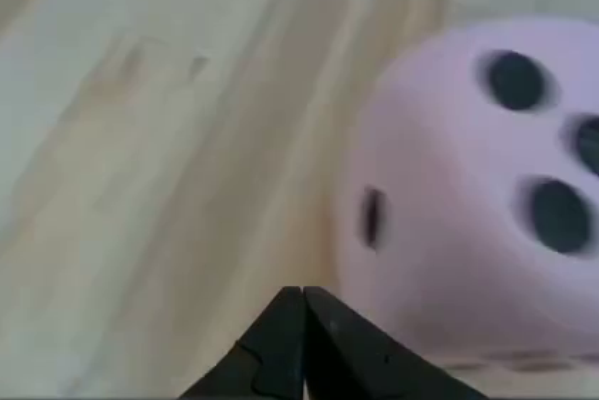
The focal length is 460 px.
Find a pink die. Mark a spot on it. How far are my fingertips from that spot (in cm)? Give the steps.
Where the fingertips would meet: at (307, 308), depth ≈ 11.0 cm
Pink die: at (528, 201), depth ≈ 8.8 cm
Ahead = object depth − fingertip depth = 8.8 − 11.0 = -2.2 cm
Right of the fingertips ≈ 4.0 cm
Down from the fingertips ≈ -2.4 cm
Distance = √(ahead² + right² + down²) = √((-2.2)² + 4.0² + (-2.4)²) = 5.2 cm
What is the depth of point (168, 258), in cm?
15.9
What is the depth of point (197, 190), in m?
0.171
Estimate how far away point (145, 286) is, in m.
0.155
